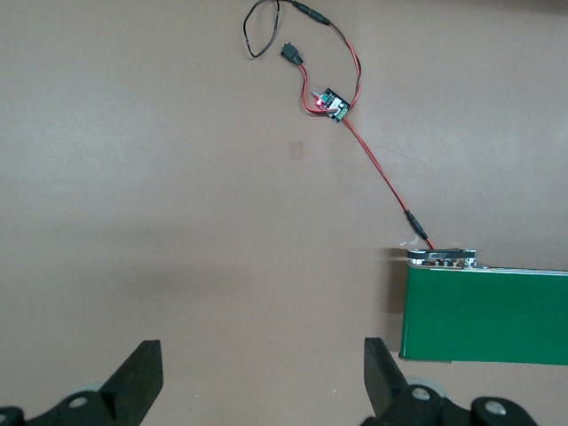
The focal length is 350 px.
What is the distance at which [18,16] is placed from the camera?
1.807 feet

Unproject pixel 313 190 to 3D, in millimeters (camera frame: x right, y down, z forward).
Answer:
(46, -45, 588)

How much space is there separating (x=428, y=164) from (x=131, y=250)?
531mm

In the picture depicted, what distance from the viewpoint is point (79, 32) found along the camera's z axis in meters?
0.555

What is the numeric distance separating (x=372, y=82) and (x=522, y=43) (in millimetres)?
258

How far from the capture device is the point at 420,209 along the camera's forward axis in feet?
1.946

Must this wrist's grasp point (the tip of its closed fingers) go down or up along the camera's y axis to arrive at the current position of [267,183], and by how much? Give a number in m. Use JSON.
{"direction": "up", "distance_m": 0.119}

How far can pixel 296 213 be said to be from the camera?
1.940ft

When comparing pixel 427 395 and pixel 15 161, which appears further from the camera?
pixel 15 161

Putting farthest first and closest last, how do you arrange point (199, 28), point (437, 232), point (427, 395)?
point (437, 232) > point (199, 28) > point (427, 395)

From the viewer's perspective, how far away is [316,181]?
1.923ft

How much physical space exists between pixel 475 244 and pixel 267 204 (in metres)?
0.371

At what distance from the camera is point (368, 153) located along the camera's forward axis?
582 mm

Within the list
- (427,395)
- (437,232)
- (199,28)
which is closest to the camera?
(427,395)

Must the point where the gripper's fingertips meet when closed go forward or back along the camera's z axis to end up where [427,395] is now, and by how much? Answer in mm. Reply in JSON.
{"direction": "back", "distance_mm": 62}

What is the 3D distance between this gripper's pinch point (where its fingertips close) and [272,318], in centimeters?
46.0

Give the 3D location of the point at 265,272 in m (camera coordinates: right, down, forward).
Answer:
(-0.037, 0.096, 0.601)

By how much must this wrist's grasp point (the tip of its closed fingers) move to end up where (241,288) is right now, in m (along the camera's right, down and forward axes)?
(-0.068, 0.064, 0.439)

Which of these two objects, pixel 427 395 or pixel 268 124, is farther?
pixel 268 124

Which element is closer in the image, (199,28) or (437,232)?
(199,28)

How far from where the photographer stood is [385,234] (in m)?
0.597

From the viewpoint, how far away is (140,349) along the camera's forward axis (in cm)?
13.7

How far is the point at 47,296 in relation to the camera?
0.598m

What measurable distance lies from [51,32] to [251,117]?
35.0 cm

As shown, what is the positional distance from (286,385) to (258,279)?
0.205 meters

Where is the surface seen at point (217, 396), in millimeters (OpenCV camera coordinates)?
(-126, 327, 622)

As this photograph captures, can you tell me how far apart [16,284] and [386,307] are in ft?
2.137
